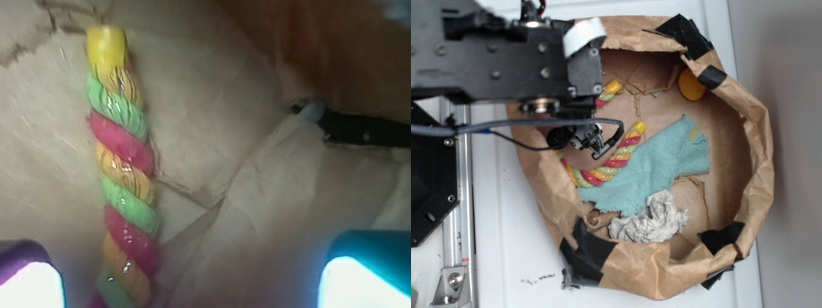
> Give the depth of the spot at (5, 1) relative to the camera. I need it in inches.
Roughly 4.6 inches.
> How far is it from the spot at (177, 75) over to the spot at (252, 65) (inches)?
Roughly 1.1 inches.
> Depth to the spot at (216, 158), please. I need it in inches.
Roughly 5.1 inches.
> Where along the depth axis is the spot at (152, 1), counting from the camera (inches)?
Roughly 5.0 inches.
> Say whether the spot at (252, 65) sits closer to the lens than the spot at (106, 123) does.
No.
> Depth of the spot at (177, 75) from the viewer (inches)?
Roughly 5.1 inches.
> For this image, determine the depth of the spot at (194, 47). I need it in inches.
Roughly 5.1 inches.
